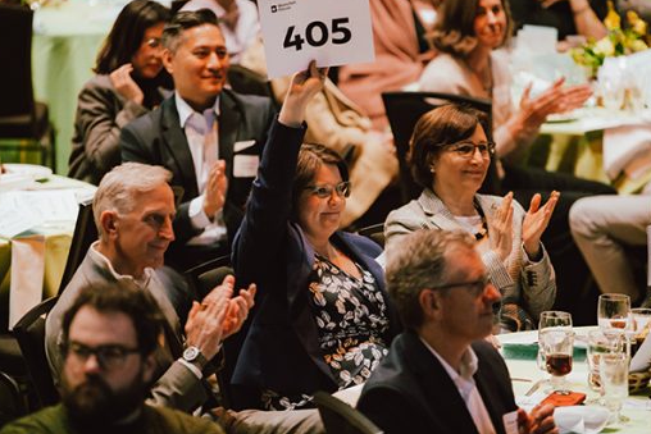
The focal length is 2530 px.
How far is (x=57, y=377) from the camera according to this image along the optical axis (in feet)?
21.5

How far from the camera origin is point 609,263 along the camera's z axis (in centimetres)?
1099

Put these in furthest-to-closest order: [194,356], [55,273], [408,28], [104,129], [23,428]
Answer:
[408,28]
[104,129]
[55,273]
[194,356]
[23,428]

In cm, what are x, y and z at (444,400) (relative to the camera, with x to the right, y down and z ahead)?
(26, 40, 558)

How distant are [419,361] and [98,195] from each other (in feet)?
5.45

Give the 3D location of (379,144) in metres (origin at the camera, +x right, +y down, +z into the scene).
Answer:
(0.26, -0.35, 12.08)

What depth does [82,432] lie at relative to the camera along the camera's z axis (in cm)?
462

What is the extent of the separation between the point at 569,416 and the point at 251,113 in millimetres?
4131

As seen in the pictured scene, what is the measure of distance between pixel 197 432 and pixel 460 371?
103 cm

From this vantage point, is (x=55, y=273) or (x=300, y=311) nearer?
(x=300, y=311)

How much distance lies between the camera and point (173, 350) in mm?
6810

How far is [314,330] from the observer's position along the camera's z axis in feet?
23.6

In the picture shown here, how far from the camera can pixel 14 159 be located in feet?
45.4

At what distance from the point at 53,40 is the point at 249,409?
760 centimetres

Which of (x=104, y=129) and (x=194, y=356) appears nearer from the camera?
(x=194, y=356)

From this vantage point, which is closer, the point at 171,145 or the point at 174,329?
the point at 174,329

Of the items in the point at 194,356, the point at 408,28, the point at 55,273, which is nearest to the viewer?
the point at 194,356

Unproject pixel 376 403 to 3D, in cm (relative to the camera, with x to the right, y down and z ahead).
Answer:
(11, 41, 553)

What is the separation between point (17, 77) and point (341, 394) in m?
7.39

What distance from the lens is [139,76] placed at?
440 inches

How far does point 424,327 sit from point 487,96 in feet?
20.4

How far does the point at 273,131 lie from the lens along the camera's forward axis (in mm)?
7148

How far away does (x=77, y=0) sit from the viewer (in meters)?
16.6
